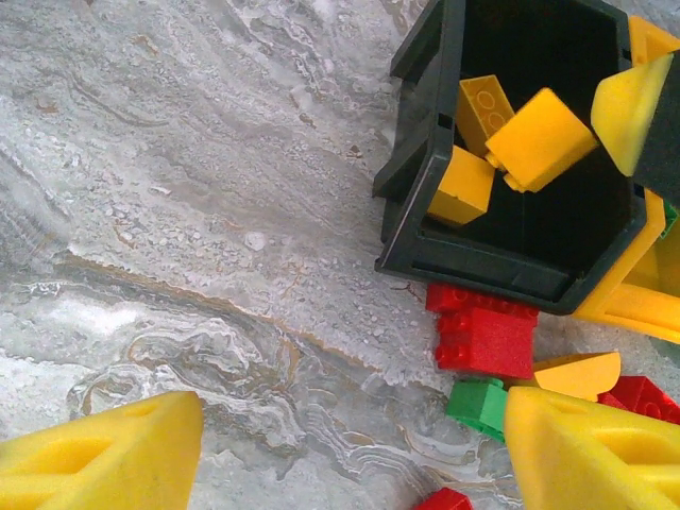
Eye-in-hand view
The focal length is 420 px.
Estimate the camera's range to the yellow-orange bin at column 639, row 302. about 23.9cm
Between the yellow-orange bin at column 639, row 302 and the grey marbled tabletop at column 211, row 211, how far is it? about 24.6cm
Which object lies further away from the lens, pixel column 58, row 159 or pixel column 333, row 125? pixel column 333, row 125
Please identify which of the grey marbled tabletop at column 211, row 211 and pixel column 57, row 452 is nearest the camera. pixel column 57, row 452
